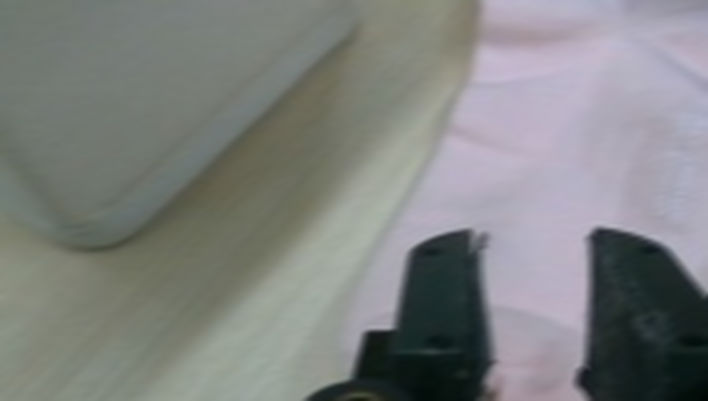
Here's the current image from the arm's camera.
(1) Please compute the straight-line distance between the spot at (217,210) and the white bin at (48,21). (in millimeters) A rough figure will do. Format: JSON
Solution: {"result_mm": 65}
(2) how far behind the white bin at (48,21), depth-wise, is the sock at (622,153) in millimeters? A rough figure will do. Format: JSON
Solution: {"result_mm": 57}
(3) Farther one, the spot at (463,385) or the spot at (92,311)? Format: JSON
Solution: {"result": "spot at (92,311)"}
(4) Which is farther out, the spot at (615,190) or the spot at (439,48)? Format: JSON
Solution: {"result": "spot at (439,48)"}
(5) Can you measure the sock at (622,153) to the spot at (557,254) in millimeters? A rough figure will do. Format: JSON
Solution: {"result_mm": 40}
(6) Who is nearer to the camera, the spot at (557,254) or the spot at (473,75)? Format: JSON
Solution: {"result": "spot at (557,254)"}
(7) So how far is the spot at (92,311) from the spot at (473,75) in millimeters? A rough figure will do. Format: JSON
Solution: {"result_mm": 119}
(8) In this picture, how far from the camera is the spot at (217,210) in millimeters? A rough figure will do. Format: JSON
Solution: {"result_mm": 193}
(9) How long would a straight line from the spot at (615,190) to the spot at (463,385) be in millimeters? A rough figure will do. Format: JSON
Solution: {"result_mm": 137}
